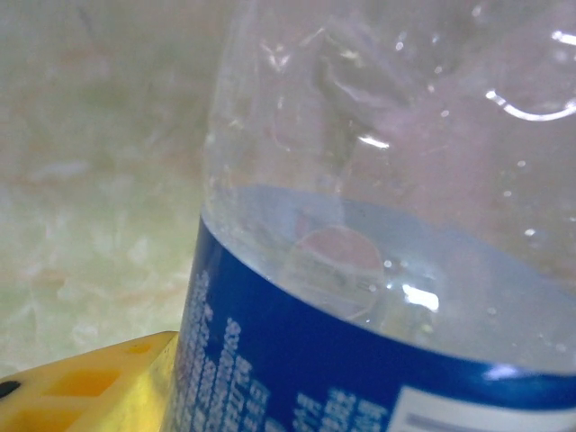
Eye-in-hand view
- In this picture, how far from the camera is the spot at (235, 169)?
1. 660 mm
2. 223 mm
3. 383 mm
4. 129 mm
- 2. 223 mm
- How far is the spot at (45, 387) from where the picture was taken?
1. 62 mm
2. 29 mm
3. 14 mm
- 1. 62 mm
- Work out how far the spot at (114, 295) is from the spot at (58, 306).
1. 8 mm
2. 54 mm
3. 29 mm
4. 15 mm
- 3. 29 mm
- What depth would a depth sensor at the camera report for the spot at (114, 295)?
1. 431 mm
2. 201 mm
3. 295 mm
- 2. 201 mm
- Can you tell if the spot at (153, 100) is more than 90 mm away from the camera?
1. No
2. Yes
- 2. Yes
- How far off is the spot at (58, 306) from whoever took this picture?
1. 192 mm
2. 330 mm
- 1. 192 mm
